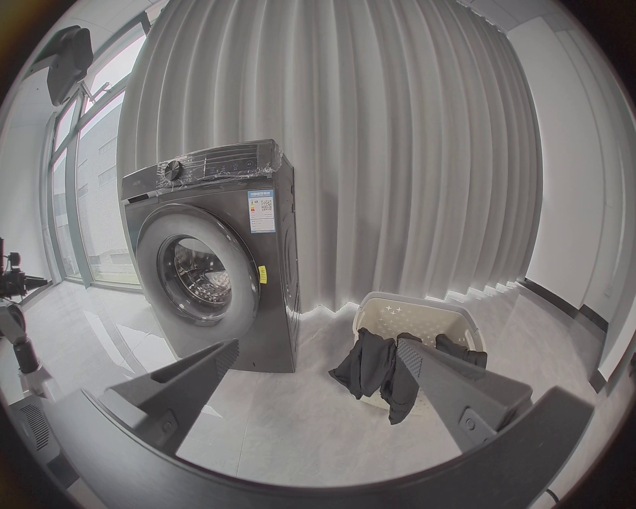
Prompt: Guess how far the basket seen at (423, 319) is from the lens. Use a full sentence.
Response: The depth at the basket seen at (423, 319) is 561 millimeters.

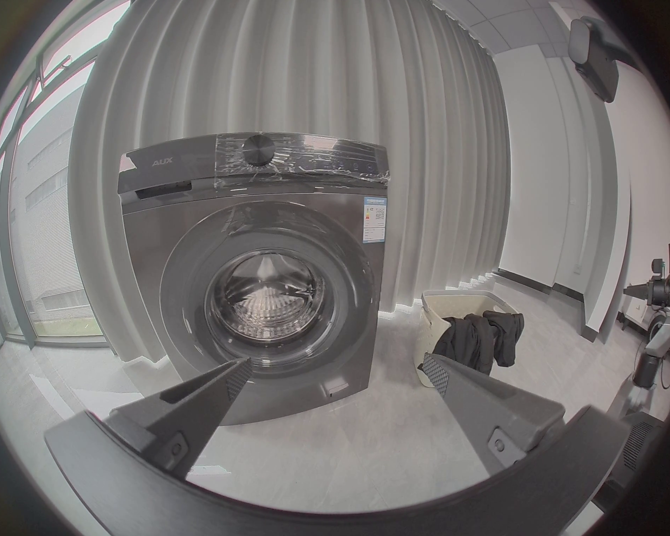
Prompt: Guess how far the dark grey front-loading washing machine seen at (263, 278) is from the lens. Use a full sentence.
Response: The depth at the dark grey front-loading washing machine seen at (263, 278) is 411 millimeters.

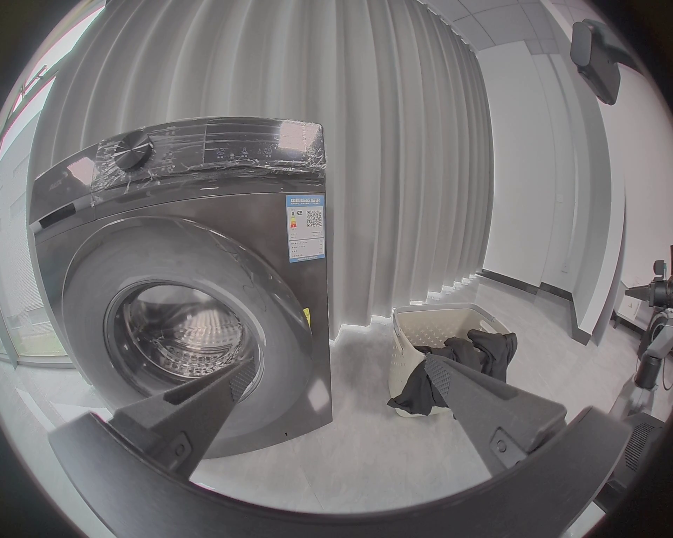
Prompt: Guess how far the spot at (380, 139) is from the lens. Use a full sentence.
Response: The depth at the spot at (380, 139) is 752 millimeters.

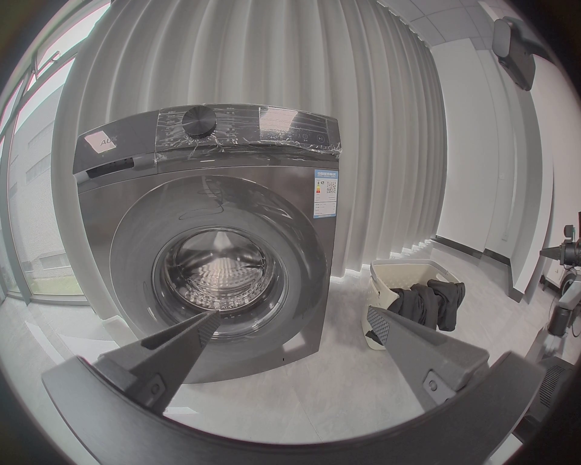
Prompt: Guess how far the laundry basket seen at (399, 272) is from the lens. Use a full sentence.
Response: The depth at the laundry basket seen at (399, 272) is 667 millimeters.

